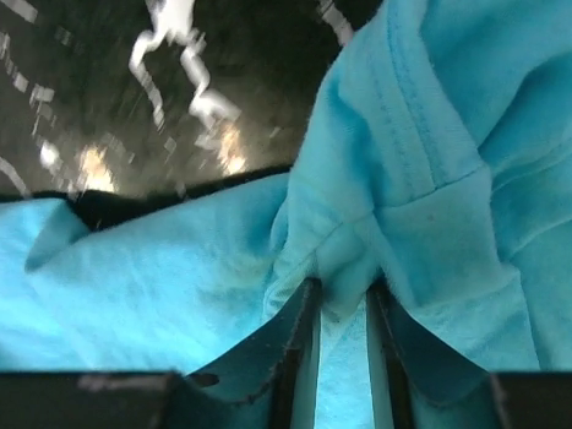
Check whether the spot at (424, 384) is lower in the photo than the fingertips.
Yes.
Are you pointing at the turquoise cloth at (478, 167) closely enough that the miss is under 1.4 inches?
no
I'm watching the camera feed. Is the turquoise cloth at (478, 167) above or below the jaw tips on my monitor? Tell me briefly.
In the picture, the turquoise cloth at (478, 167) is above the jaw tips.
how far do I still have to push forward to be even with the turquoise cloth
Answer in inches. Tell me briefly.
I'd say 0.2 inches.
